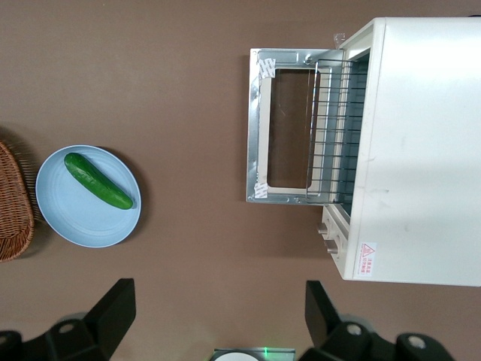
Before I pick it up, is the plate at column 79, row 216 wider than 160 mm? (Y/N)
=> Y
Quick check: width of the cucumber at column 80, row 168 (millimetres)? Roughly is fine.
=> about 39 mm
At what distance from the camera does the plate at column 79, row 216 appear (millimetres)? Roughly is fine.
=> about 633 mm
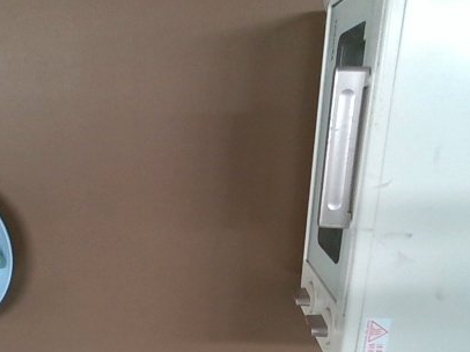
Quick check: width of the silver bar handle at column 351, row 78 (millimetres)? Roughly is fine.
=> about 24 mm
At what distance from the camera does the silver bar handle at column 351, row 78 appear (millimetres)? Roughly is fine.
=> about 355 mm
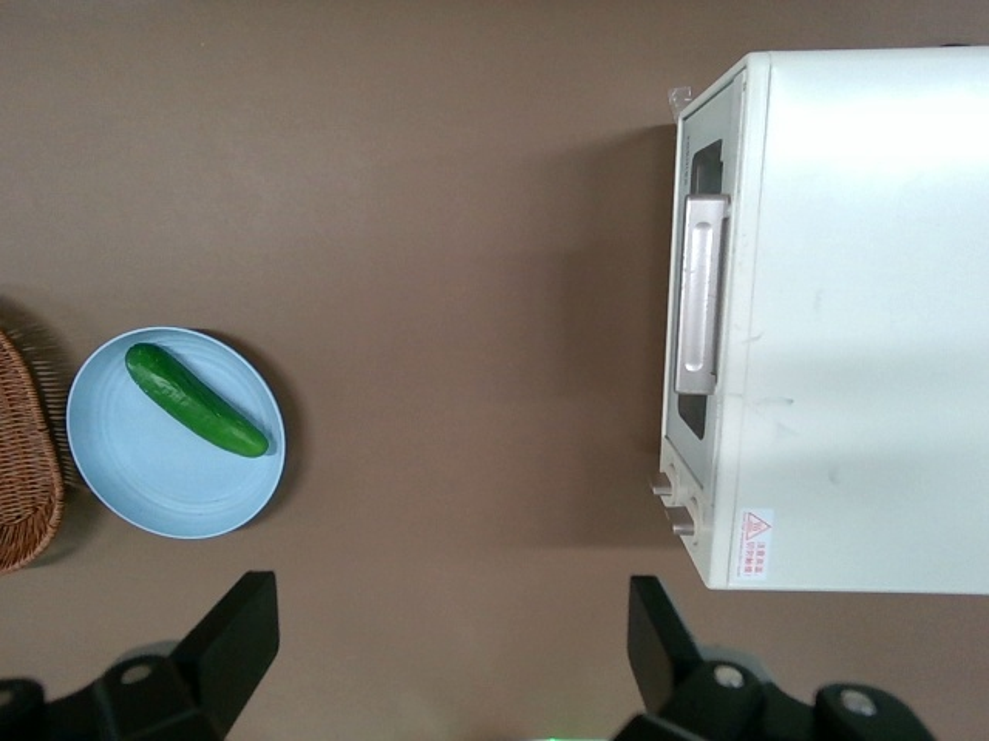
At what distance from the camera does the cucumber at column 173, row 386 appear (millimetres)? Roughly is fine.
=> about 573 mm
